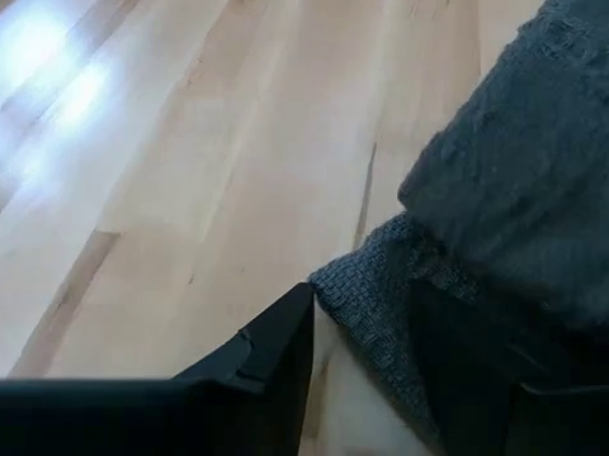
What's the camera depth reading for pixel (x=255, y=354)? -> 6.5 centimeters.
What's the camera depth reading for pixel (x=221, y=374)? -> 5.9 centimeters.
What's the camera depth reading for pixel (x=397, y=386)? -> 9.8 centimeters.
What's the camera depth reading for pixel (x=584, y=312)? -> 8.8 centimeters.
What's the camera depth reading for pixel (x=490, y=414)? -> 6.3 centimeters.
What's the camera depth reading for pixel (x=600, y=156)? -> 8.9 centimeters.
